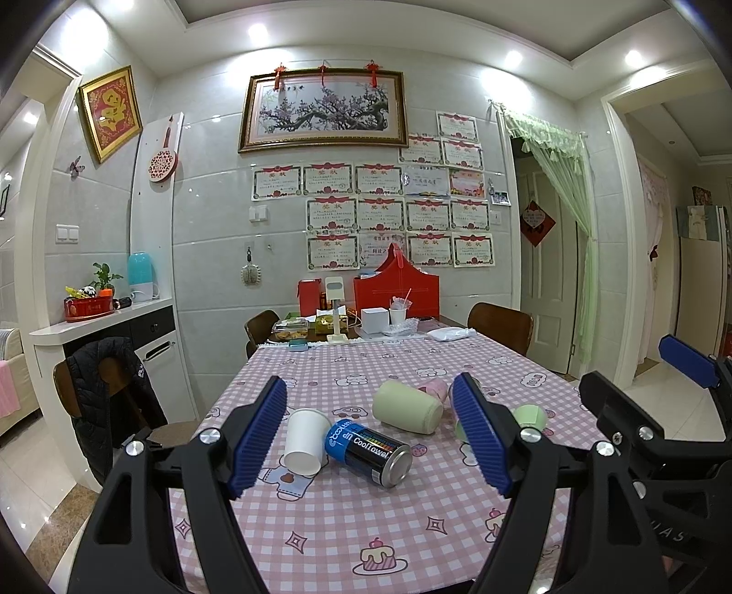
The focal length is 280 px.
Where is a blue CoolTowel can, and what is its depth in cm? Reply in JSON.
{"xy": [368, 453], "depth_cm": 31.8}
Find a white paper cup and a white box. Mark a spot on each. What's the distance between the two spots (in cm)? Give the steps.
White paper cup: pixel (304, 441), depth ≈ 34.6 cm
White box: pixel (374, 320), depth ≈ 112.2 cm
Difference across the image ≈ 16.8 cm
Depth difference = 112.2 - 34.6 = 77.6 cm
Distance = √(difference across the image² + depth difference²) = √(16.8² + 77.6²) = 79.4 cm
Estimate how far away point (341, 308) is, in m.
1.197
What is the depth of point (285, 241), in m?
1.420
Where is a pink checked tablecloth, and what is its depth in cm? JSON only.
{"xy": [366, 526], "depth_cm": 24.9}
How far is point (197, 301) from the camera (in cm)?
139.4
